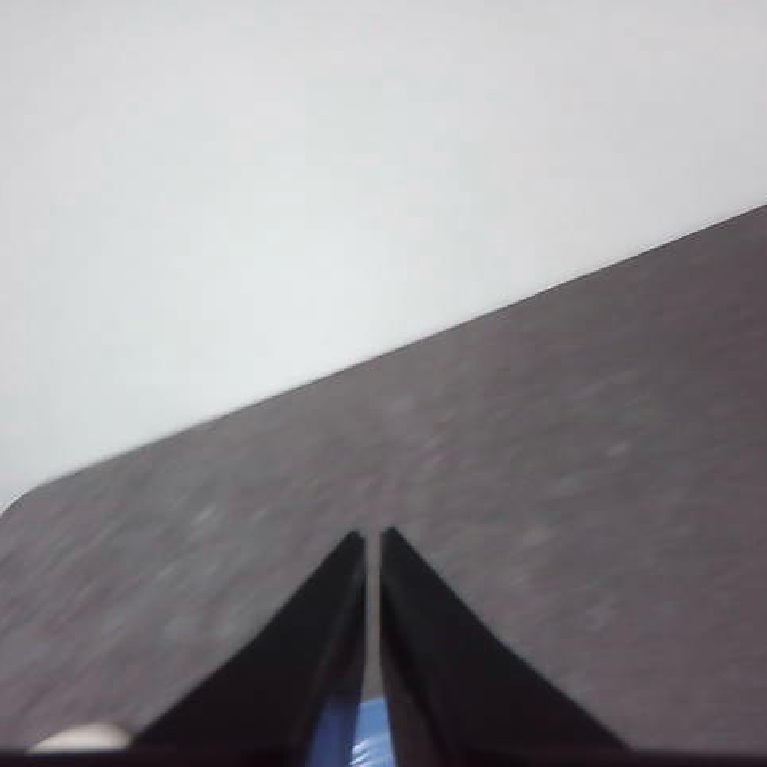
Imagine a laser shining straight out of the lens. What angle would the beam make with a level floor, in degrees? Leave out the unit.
26
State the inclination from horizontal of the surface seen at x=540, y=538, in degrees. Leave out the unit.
0
